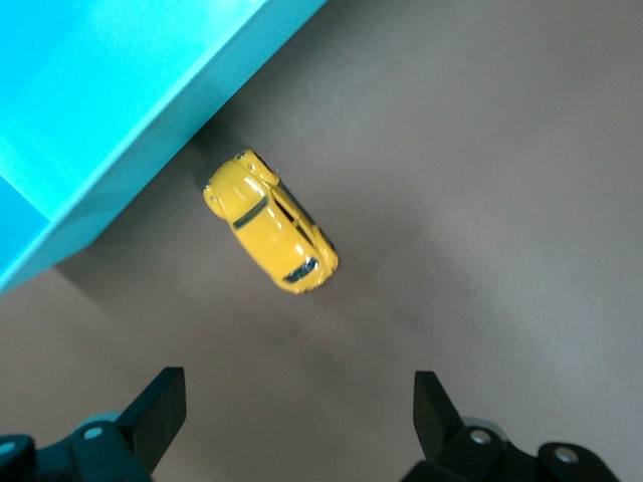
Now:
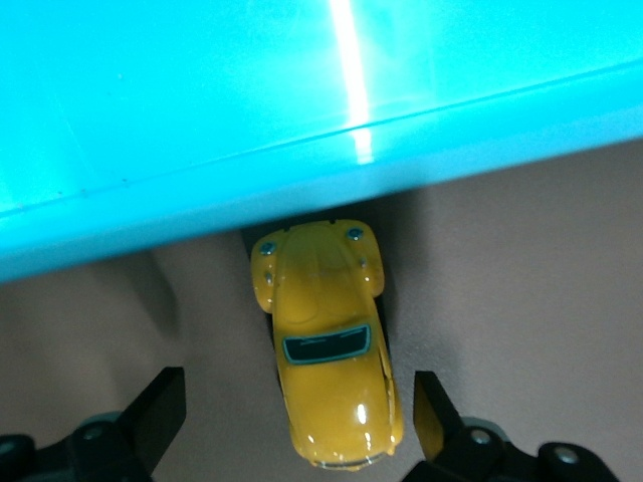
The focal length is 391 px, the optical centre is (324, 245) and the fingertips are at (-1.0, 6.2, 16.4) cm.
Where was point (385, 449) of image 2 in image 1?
[319, 257]
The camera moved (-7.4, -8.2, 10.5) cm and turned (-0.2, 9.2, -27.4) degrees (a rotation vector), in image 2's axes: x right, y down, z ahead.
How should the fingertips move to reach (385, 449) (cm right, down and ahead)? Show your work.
In image 1: (319, 257)
Lens distortion: small
With the camera's turn undone = (319, 257) rotated by (0.2, -9.2, 27.4) degrees = (253, 237)
Parallax in y = 237 − 449 = -212 px
Pixels from centre = 237 − 245 = -8 px
Depth = (focal length × move down − pixels from centre × move ahead) / parallax = (391 × (-8.2) − (-8) × 10.5) / (-212) = (-3206.2 − (-84)) / (-212) = -3122.2 / (-212) = 14.7 cm
Right of the camera = (x − centre x) × depth / focal length = (385 − 324) × 14.7 / 391 = 2.3 cm
Down from the camera = (y − centre y) × depth / focal length = (449 − 245) × 14.7 / 391 = 7.7 cm
Offset = (right, down, depth) − fingertips = (2.3, 7.7, 14.7) − (-1.0, 6.2, 16.4) = (3.3, 1.5, -1.7) cm
Between the fingers? maybe
